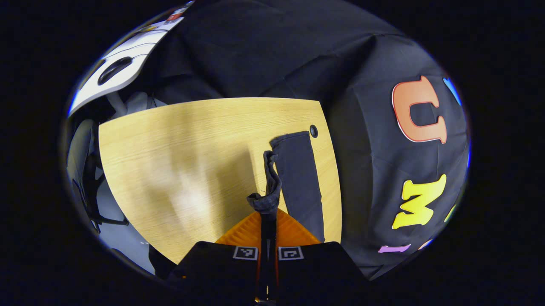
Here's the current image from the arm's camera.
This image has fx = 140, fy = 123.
Determine whether the spot at pixel (176, 154) is positioned at a distance of less than 300 millimeters from the camera.
Options: No | Yes
Answer: Yes
Determine whether the spot at pixel (223, 190) is positioned at a distance of less than 100 millimeters from the camera.
Options: No | Yes
Answer: No
Determine whether the spot at pixel (178, 189) is positioned at a distance of less than 300 millimeters from the camera.
Options: No | Yes
Answer: Yes
